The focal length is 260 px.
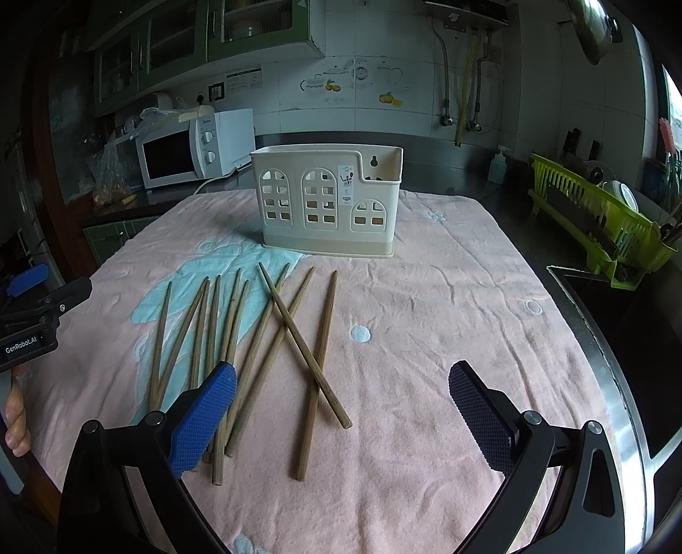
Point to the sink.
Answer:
(618, 324)

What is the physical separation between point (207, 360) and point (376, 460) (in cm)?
17.1

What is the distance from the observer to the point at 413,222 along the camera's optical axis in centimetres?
44.8

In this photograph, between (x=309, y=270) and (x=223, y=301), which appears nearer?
(x=223, y=301)

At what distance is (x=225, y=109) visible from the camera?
923 mm

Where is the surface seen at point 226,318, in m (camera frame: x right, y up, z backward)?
(-0.123, -0.031, -0.265)

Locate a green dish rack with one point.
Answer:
(596, 221)

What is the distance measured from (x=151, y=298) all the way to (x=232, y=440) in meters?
0.238

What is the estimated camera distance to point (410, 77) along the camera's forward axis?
0.791m

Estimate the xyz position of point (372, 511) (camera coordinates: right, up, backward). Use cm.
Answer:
(2.1, -14.4, -12.5)

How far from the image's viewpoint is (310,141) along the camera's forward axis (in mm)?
1009

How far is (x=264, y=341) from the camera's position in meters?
0.243

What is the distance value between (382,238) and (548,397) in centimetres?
27.7

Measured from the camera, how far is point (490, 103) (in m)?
0.774

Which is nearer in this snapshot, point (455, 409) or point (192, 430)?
point (192, 430)

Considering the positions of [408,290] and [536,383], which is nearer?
[536,383]

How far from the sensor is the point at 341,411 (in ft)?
0.586

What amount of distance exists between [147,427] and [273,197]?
1.047 feet

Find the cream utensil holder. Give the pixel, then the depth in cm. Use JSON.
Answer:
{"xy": [327, 200], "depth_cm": 31.3}

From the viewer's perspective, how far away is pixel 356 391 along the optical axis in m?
0.202
